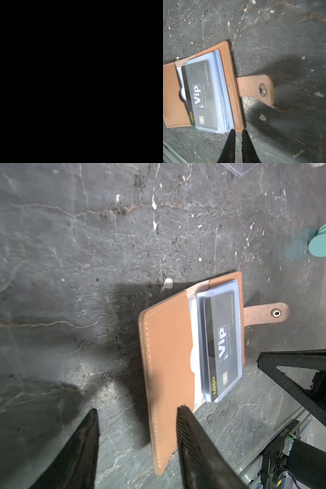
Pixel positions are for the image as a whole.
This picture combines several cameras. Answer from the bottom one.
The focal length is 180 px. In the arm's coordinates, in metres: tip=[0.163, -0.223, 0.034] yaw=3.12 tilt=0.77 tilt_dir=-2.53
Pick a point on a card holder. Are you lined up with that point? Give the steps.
Card holder: pixel (167, 346)
Where the gripper would land if it went straight down: (113, 403)
Gap right in the picture ≈ 0.025 m
Gap up in the picture ≈ 0.035 m
Picture right, in the arm's axes = (cos(yaw), sin(yaw)) = (cos(3.12), sin(3.12)) = (-1.000, 0.022)
Picture up, in the arm's axes = (-sin(yaw), cos(yaw)) = (-0.022, -1.000)
Move = gap right × picture right + gap up × picture up = 0.025 × (-1.000, 0.022) + 0.035 × (-0.022, -1.000) = (-0.026, -0.034) m
Target = tip + move = (0.163, -0.223) + (-0.026, -0.034) = (0.137, -0.257) m
Distance to move = √((-0.026)² + (-0.034)²) = 0.043 m
Lined up (within 0.02 m)? 0.043 ≥ 0.02, so no
